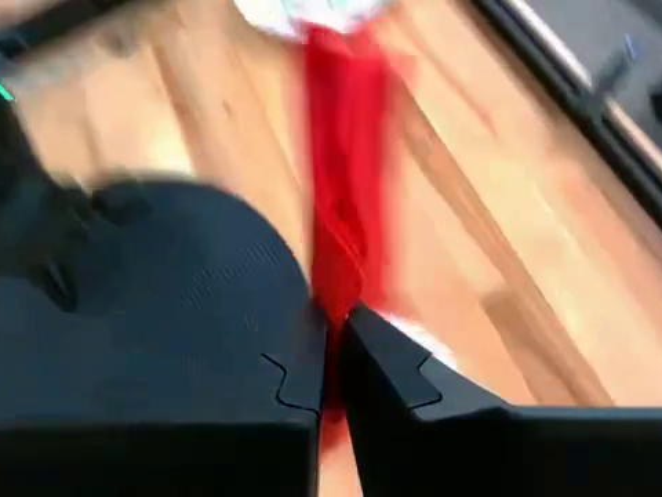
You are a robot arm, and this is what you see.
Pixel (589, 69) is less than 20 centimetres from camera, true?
no

